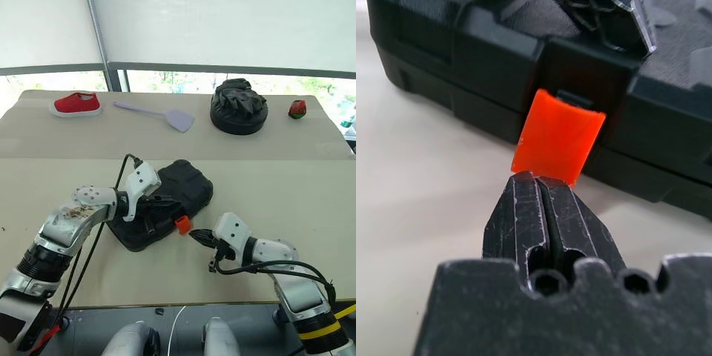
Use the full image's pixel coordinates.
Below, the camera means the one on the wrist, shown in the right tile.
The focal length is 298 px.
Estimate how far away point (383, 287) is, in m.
0.109
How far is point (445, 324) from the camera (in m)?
0.041
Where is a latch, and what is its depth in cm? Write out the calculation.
Position in the image: (559, 139)
Opposite edges: (522, 129), (588, 154)
Size in pixels = √((588 - 522)² + (154 - 129)²) = 71 px
Actual size ≈ 2.7 cm
Distance from the camera = focal length × actual size / size in pixels = 298 × 2.7 / 71 = 11.3 cm
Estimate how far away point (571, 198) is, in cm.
7.5
